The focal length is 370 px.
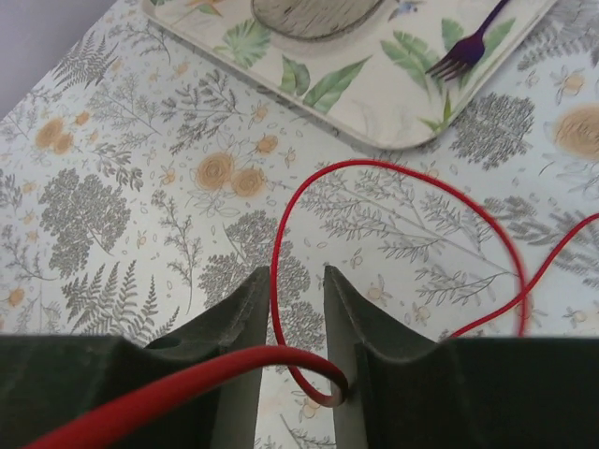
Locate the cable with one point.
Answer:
(404, 169)

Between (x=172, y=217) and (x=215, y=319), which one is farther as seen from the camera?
(x=172, y=217)

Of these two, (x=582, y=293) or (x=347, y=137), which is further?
(x=347, y=137)

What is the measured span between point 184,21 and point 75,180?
0.751 feet

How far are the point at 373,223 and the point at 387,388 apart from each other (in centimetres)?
22.5

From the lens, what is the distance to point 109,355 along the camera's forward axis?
0.03 meters

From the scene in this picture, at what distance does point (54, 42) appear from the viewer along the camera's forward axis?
0.54 metres

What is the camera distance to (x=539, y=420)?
0.03 meters

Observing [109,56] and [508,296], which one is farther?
[109,56]

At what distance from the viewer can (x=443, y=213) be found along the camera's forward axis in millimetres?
253

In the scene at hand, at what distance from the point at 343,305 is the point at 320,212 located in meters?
0.19

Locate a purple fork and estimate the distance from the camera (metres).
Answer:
(463, 51), 0.285 metres

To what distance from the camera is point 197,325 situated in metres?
0.09

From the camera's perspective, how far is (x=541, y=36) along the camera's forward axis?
275 millimetres

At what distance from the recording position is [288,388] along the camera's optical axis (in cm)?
24.7

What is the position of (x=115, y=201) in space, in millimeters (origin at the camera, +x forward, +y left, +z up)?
(375, 189, 28)

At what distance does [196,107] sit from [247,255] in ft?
0.61

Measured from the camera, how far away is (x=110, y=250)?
0.35 m

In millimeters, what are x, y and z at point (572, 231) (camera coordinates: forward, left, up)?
(222, -166, -2)
